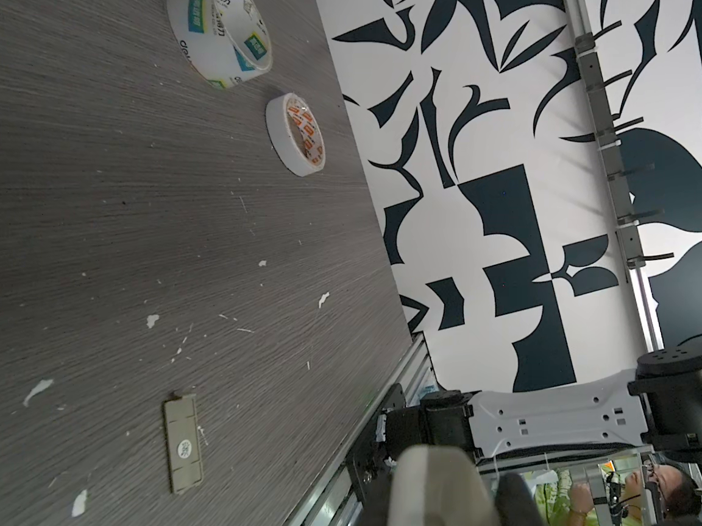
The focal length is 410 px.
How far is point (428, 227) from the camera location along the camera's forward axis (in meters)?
0.815

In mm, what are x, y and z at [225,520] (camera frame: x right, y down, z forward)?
(-87, 178, 329)

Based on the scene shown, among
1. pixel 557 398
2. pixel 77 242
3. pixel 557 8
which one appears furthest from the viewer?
pixel 557 8

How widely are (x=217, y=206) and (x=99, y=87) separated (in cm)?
11.3

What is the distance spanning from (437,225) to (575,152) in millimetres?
291

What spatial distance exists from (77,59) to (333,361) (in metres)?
0.347

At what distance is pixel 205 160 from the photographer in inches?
16.08

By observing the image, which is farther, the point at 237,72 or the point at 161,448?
the point at 237,72

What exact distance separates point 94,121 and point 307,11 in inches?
20.20

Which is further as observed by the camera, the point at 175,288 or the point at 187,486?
the point at 175,288

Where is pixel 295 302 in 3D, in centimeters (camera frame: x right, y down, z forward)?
(-5.5, 4.1, 47.7)

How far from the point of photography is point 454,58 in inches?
29.59

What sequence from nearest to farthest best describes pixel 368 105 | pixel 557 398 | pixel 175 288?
pixel 175 288
pixel 557 398
pixel 368 105

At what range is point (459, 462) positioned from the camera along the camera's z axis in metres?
0.074

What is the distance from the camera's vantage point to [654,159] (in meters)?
0.633

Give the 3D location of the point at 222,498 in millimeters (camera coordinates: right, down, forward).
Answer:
(-90, 163, 331)

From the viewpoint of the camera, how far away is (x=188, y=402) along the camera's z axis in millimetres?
325

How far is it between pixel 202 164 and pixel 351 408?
0.313m

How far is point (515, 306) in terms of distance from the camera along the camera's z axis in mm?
770

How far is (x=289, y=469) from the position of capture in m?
0.399

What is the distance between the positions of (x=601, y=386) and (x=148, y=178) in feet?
1.468

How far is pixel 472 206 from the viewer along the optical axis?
2.543ft
